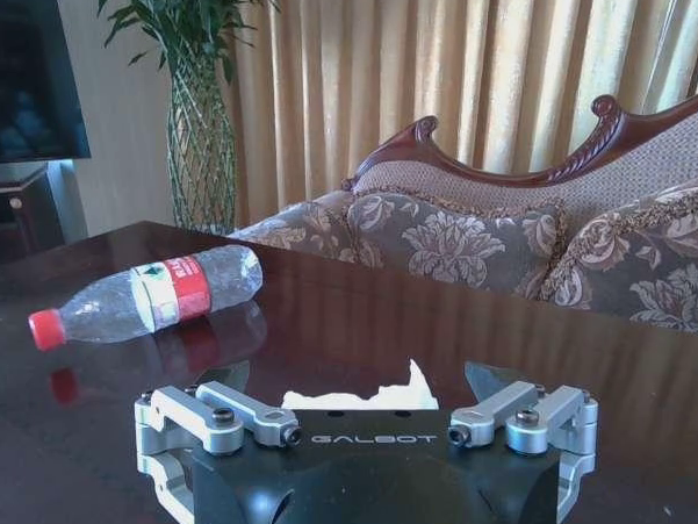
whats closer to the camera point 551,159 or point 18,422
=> Point 18,422
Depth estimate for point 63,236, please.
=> 2.35 meters
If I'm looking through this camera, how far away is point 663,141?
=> 1.36 meters
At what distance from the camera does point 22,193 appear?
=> 1.97 meters
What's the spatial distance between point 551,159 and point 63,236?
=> 2.44 meters
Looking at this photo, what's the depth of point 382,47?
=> 2.21 meters
